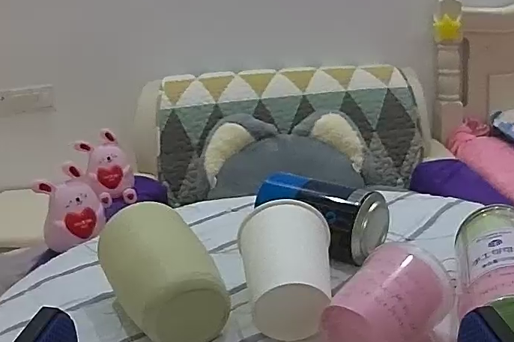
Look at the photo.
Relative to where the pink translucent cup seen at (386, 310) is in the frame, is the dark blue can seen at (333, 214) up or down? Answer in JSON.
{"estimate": "up"}
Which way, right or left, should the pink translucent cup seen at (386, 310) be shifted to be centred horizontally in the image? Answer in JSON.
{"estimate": "left"}
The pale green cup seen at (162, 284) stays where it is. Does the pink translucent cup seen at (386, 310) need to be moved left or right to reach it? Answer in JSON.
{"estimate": "left"}
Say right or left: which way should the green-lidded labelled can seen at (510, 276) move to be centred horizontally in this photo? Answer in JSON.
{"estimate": "left"}
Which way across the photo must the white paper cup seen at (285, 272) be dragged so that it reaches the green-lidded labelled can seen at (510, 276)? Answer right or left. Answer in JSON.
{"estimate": "right"}
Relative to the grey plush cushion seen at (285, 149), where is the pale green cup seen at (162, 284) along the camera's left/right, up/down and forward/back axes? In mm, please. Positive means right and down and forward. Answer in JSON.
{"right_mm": -109, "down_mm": 127, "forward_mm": -726}
